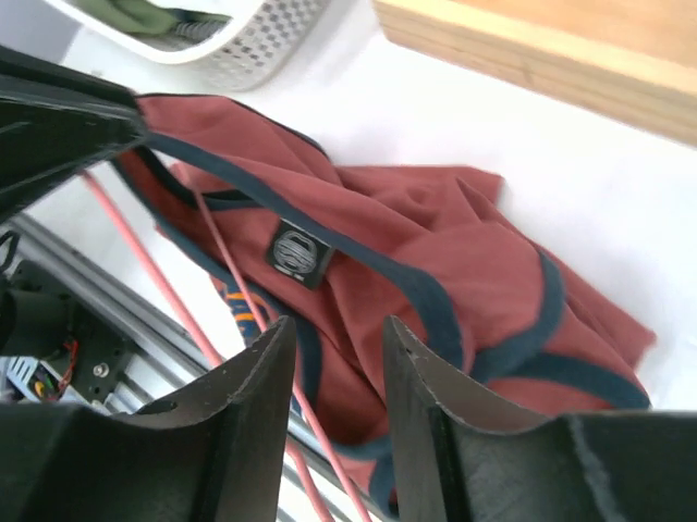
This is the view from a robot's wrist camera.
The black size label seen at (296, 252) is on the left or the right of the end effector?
left

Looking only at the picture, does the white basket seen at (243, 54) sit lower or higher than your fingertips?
higher

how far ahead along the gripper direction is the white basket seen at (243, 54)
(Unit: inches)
11.2 inches

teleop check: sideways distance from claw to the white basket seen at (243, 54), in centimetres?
8.4 centimetres left

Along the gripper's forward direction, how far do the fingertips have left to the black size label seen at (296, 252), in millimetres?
92 millimetres

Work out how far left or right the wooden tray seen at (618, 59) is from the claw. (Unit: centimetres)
16.6 centimetres right

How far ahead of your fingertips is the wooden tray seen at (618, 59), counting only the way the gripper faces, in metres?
0.176 metres

